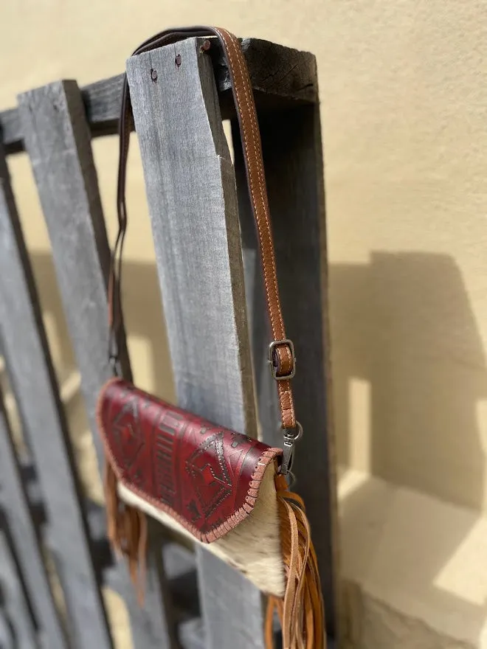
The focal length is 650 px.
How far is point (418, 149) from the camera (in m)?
0.772
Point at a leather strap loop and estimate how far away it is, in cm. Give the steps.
Position in the image: (256, 200)
Endpoints: (182, 29), (285, 428)
Span in the image = sqrt((285 - 182)^2 + (428 - 29)^2) = 412 px
Physical span: about 37.2 cm
Distance from the camera = focal length * physical span / span in the image = 650 * 37.2 / 412 = 58.7 cm
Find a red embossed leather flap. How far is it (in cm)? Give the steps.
Position in the image: (181, 459)
Endpoints: (98, 405), (253, 507)
Span in the image = sqrt((253 - 98)^2 + (507 - 405)^2) = 186 px
Physical span: about 19.4 cm
Distance from the camera = focal length * physical span / span in the image = 650 * 19.4 / 186 = 67.8 cm
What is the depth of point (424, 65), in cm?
73.2
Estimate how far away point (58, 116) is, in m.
0.729
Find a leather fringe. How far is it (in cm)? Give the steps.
Position in the image: (126, 531)
Endpoints: (105, 462), (142, 602)
Span in the image = sqrt((142 - 105)^2 + (602 - 462)^2) = 145 px
Physical span: about 20.0 cm
Distance from the camera = focal length * physical span / span in the image = 650 * 20.0 / 145 = 89.7 cm
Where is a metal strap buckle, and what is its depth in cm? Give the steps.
Position in the image: (290, 448)
Endpoints: (282, 475), (296, 421)
Span in the image = sqrt((296 - 282)^2 + (475 - 421)^2) = 56 px
Physical span: about 5.2 cm
Distance from the camera = focal length * physical span / span in the image = 650 * 5.2 / 56 = 60.4 cm
